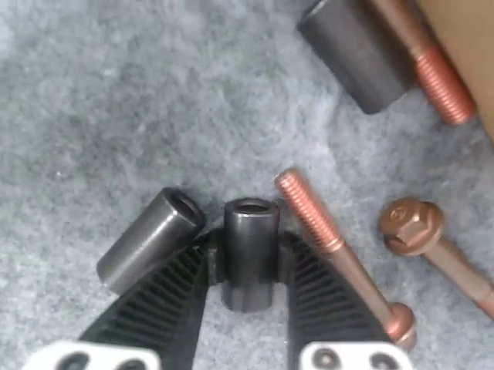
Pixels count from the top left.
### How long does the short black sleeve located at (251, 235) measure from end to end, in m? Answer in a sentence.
Lengthwise, the short black sleeve located at (251, 235) comes in at around 0.038 meters.

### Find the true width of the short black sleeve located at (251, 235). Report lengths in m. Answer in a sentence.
The estimated width of the short black sleeve located at (251, 235) is 0.019 meters.

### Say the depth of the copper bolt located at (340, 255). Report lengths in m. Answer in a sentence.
The copper bolt located at (340, 255) lies at roughly 0.121 meters from the camera.

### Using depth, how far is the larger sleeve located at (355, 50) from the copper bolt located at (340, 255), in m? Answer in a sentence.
The segment joining the larger sleeve located at (355, 50) and the copper bolt located at (340, 255) has a length of 0.067 meters.

